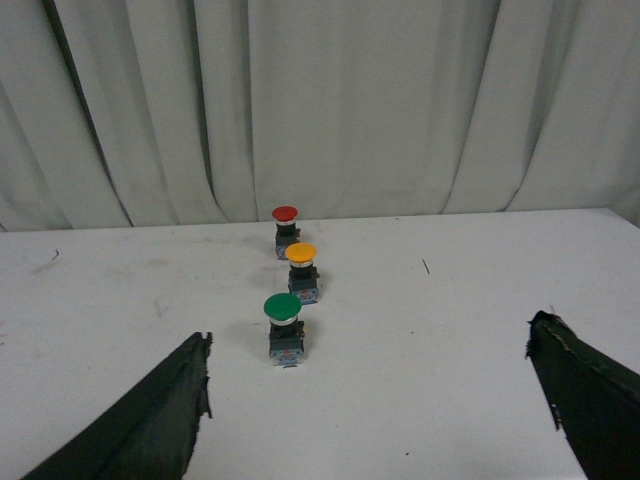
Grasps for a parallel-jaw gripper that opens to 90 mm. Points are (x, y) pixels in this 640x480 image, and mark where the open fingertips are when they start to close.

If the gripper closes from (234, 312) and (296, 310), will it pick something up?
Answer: No

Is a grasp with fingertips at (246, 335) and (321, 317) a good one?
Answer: Yes

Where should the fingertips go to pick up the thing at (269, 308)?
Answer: [[256, 328], [312, 324]]

